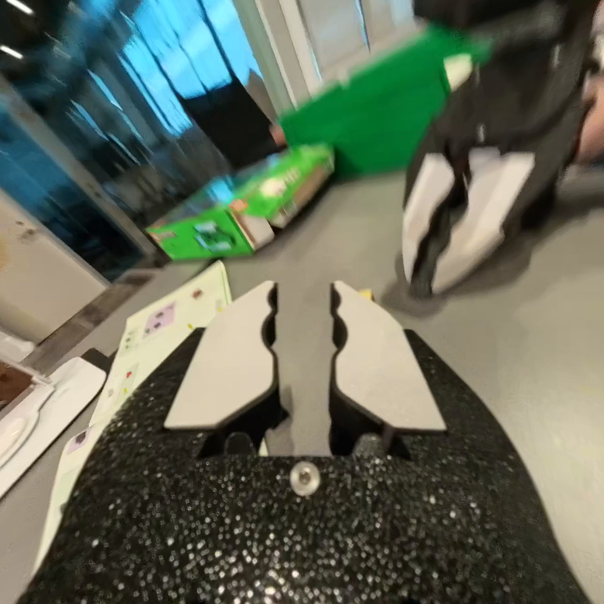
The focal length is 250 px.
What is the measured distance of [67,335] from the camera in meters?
2.605

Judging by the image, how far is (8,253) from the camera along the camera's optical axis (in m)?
2.574

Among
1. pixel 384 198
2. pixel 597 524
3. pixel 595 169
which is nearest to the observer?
pixel 597 524

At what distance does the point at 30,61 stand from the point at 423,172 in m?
5.665

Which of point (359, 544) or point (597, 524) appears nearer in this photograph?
point (359, 544)

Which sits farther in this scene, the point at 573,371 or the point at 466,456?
the point at 573,371

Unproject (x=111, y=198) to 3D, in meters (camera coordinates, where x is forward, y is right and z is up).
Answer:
(3.259, -2.454, 1.333)

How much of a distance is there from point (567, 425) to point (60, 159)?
426.9 cm

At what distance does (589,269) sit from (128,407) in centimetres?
25.2

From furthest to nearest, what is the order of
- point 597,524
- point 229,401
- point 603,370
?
point 603,370 > point 597,524 > point 229,401

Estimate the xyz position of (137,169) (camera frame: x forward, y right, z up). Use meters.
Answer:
(3.831, -2.480, 2.000)

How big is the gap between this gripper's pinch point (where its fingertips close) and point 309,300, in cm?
11.5

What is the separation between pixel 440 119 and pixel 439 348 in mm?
163

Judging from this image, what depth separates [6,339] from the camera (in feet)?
8.350

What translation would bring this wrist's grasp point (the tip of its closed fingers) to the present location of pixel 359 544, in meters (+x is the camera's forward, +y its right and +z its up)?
(-0.102, 0.009, -0.049)

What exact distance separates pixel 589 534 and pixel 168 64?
5562mm

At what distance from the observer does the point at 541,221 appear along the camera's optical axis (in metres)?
0.204

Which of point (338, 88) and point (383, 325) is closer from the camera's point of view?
point (383, 325)

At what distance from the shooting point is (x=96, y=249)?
126.43 inches

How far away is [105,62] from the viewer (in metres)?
3.761

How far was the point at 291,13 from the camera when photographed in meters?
3.106

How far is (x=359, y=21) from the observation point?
2.932 metres

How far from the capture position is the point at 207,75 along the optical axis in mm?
3773

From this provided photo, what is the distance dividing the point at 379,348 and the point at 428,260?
0.569 feet

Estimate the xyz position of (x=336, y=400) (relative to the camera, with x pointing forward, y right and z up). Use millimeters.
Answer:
(72, 10, -28)

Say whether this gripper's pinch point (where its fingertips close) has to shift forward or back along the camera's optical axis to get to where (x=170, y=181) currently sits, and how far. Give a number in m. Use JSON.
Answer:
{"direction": "forward", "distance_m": 3.649}

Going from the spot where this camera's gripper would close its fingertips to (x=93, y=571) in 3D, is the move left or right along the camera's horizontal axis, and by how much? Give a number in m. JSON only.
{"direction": "left", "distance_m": 0.033}
